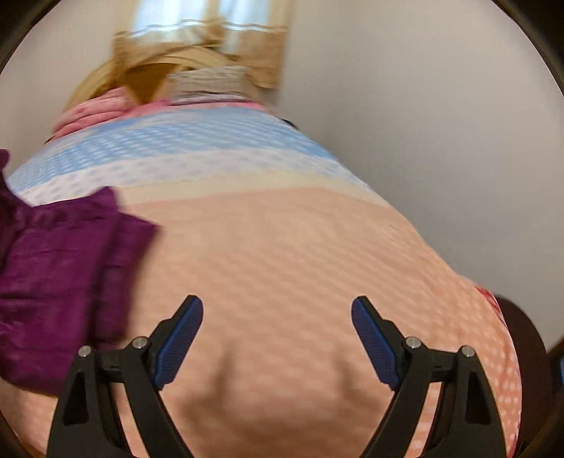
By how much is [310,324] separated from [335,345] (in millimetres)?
31

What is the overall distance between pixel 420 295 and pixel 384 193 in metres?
1.196

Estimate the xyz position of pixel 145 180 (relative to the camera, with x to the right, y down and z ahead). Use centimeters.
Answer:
(-25.7, -11.6, 36.3)

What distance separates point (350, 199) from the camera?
395 millimetres

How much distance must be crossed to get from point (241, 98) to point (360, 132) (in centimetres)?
88.5

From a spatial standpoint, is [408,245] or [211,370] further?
[408,245]

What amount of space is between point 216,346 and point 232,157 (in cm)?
41.8

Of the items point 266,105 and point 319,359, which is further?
point 266,105

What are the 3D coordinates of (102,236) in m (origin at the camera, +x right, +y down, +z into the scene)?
(-0.212, -0.003, 0.202)

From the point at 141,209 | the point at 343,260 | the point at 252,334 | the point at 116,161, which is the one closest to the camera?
the point at 252,334

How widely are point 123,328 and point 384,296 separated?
27.0 cm

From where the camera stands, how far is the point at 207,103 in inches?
44.97

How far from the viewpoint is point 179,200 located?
0.326 m

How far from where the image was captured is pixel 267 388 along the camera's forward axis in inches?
5.42

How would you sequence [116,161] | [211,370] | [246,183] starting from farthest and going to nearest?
[116,161], [246,183], [211,370]

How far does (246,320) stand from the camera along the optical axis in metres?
0.181

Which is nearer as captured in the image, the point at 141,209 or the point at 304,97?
the point at 141,209

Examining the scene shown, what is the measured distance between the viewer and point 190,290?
19.7 cm

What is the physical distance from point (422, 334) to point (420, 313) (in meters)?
0.030

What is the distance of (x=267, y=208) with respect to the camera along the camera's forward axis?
0.323 m

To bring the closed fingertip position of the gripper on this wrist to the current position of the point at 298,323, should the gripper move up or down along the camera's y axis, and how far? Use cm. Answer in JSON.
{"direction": "down", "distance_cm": 4.0}

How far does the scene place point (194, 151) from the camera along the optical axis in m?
0.486

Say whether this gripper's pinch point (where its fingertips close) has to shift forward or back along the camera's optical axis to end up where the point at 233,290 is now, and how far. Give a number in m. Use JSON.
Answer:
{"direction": "forward", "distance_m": 0.074}

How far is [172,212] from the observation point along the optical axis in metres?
0.300

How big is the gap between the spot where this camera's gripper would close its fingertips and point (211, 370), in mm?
85

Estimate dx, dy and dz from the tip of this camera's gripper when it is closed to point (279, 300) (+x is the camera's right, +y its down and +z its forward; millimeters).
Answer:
(4, 22, 71)

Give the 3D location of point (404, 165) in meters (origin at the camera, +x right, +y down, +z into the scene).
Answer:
(0.746, -0.424, 1.025)
